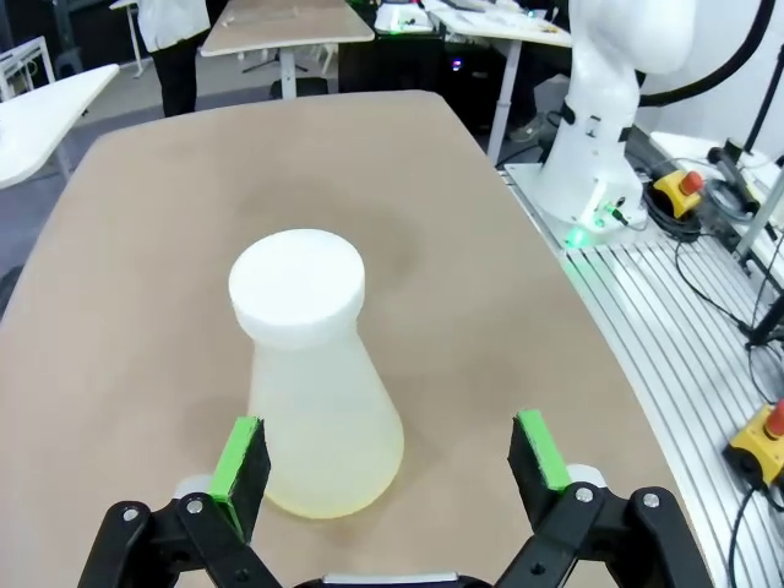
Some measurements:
The real width of the white cap at (298, 281) is roughly 2 inches.
